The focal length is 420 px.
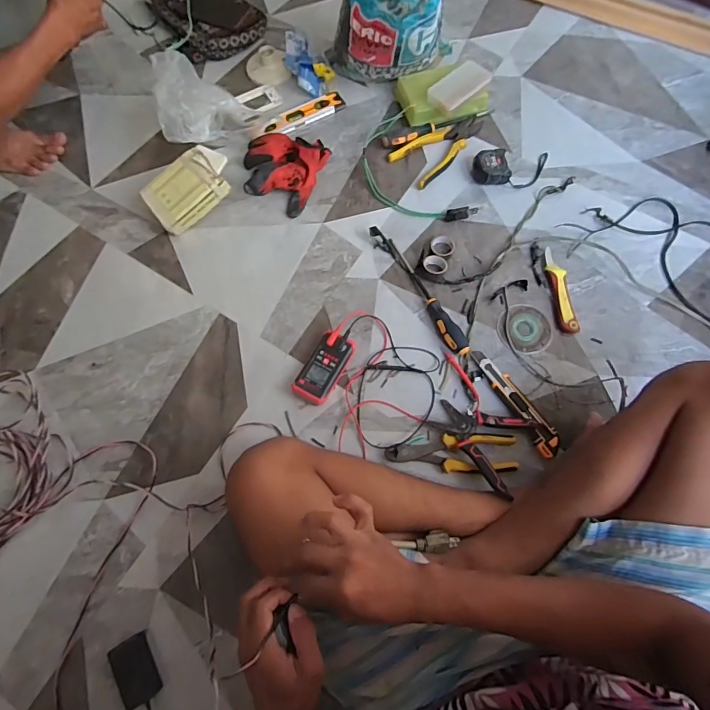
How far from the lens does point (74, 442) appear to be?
67.5 cm

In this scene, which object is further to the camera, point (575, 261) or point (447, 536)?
point (575, 261)

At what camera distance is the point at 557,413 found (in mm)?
686

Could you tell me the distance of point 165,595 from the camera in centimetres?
60.1

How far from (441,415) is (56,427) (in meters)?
0.62

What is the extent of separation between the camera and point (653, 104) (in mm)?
884

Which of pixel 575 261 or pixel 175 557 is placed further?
pixel 575 261

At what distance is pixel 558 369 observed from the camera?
709 mm

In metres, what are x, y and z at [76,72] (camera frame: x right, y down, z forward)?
(-0.644, -0.651, 0.974)

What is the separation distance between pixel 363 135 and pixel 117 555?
88.7 centimetres

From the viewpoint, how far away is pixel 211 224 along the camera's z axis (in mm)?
818

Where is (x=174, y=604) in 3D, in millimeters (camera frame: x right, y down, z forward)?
(-255, 353, 597)

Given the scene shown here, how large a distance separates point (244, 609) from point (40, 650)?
0.38m

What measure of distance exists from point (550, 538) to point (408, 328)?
0.38 metres

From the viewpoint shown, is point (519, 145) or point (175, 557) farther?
point (519, 145)

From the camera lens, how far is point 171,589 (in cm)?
60.4

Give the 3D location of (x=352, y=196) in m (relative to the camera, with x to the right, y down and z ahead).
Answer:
(-0.006, -0.314, 0.836)

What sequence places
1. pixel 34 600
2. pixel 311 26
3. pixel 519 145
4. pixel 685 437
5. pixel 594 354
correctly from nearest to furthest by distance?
pixel 685 437 < pixel 34 600 < pixel 594 354 < pixel 519 145 < pixel 311 26

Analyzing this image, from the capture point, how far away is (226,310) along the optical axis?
29.67 inches

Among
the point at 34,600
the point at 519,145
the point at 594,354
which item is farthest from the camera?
the point at 519,145

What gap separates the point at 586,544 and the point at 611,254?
0.52m

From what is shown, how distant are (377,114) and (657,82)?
60.3 cm

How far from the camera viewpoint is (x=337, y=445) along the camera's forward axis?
662 millimetres
